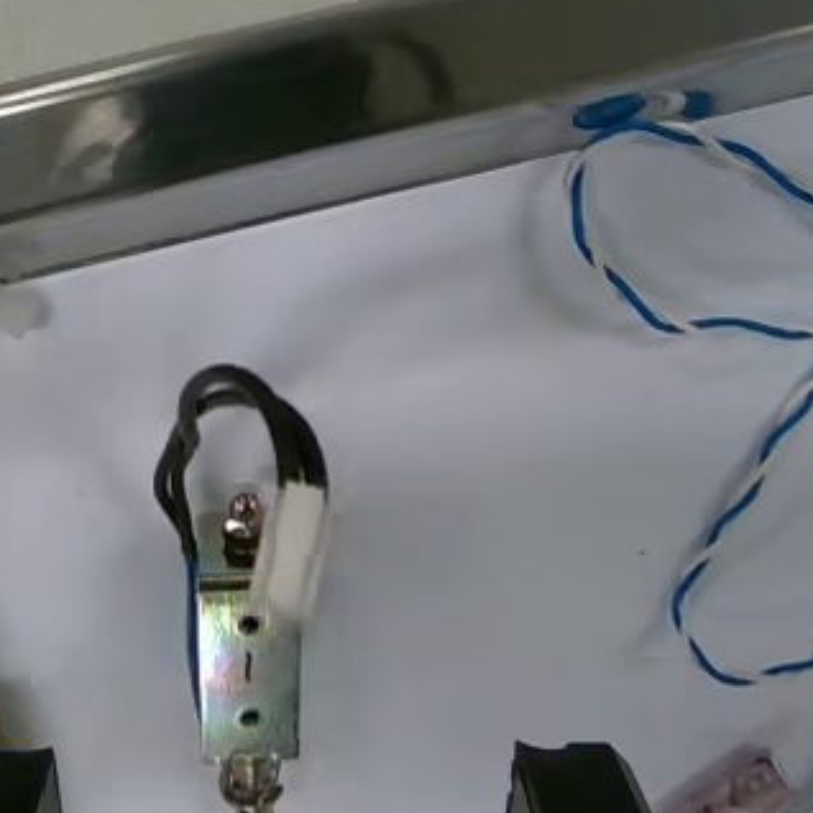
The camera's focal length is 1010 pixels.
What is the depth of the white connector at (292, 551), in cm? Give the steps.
Physical span ≈ 1.7 cm
Opposite edges: (278, 612), (309, 485)
Span in the image = √((309 − 278)² + (612 − 485)²) = 131 px
Distance = focal length × physical span / span in the image = 1010 × 1.7 / 131 = 13.1 cm
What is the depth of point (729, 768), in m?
0.161
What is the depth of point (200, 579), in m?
0.128
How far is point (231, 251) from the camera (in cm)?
12.5
